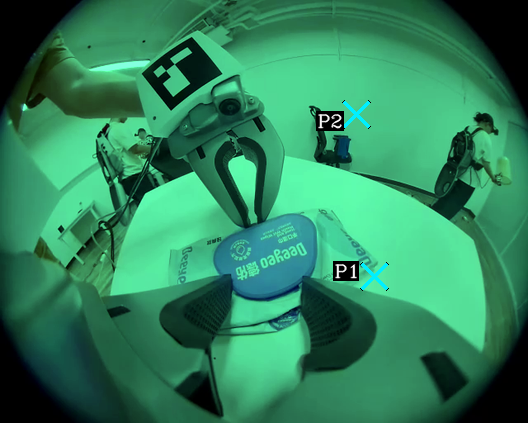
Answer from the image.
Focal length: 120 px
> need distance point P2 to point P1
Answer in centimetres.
257 cm.
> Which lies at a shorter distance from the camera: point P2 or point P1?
Point P1.
